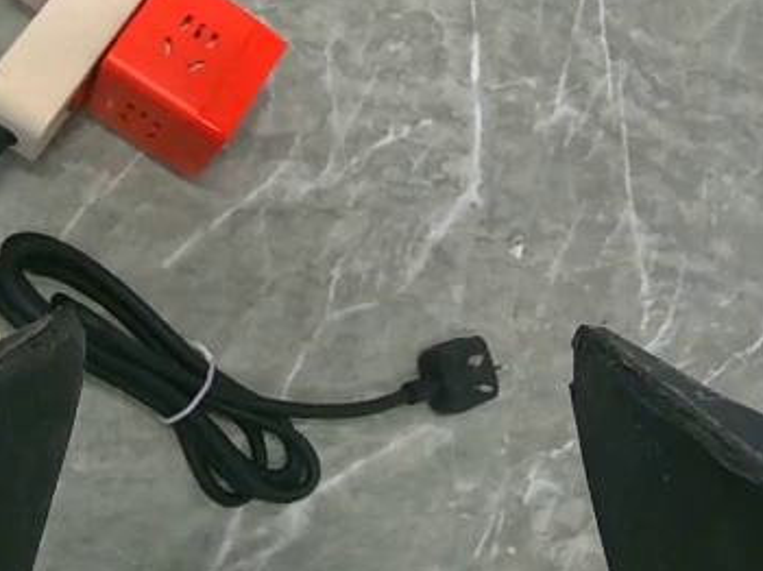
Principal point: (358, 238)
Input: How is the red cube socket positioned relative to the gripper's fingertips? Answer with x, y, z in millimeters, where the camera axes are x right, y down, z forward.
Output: [-65, -86, 199]
